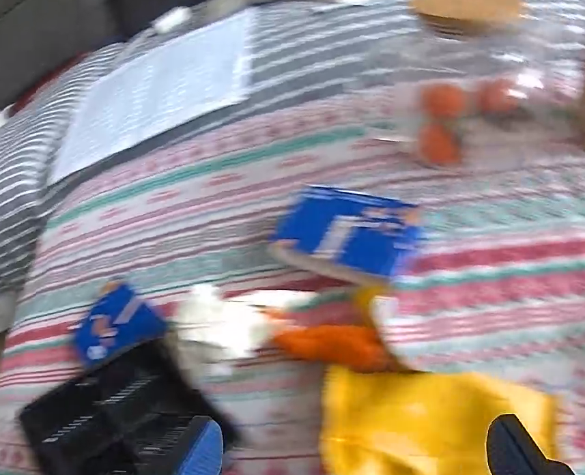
Using depth, how far is the yellow wrapper seen at [431, 433] from the spot at [454, 383] in cm? Roughly is fine. Leave out the unit.

3

How far into the scene is the yellow wrapper seen at [431, 433], counting from the camera in cm? Roughly is fine. Leave out the unit.

18

Need depth of the spot at [454, 383] from the camera. (in cm) Roughly is fine. Leave out the unit.

19

